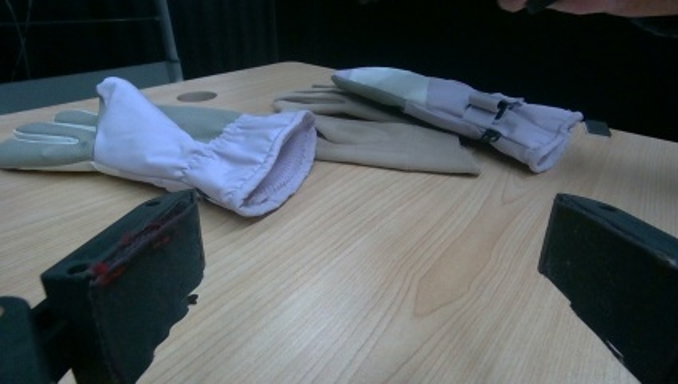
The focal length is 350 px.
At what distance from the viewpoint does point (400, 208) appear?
0.240m

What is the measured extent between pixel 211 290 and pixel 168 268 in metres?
0.107

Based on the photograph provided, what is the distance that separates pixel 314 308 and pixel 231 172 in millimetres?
105

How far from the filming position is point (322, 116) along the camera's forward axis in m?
0.384

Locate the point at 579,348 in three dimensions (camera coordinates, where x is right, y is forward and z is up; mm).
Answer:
(104, 150, -68)

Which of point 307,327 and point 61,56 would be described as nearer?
point 307,327

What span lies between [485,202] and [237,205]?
0.171 m

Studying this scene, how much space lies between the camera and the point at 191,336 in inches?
5.88

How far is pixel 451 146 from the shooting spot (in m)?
0.329

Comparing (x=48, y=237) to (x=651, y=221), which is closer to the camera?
(x=48, y=237)

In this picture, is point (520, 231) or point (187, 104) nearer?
point (520, 231)

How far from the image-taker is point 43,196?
0.241 m

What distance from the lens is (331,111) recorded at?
0.390 m

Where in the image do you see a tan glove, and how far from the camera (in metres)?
(384, 144), 0.335 metres

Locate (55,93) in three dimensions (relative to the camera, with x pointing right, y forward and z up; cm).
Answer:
(-94.4, 114.4, 32.8)

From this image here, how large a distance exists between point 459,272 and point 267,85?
16.09 inches

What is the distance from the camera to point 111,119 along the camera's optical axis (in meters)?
0.257

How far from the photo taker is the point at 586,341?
0.501 feet
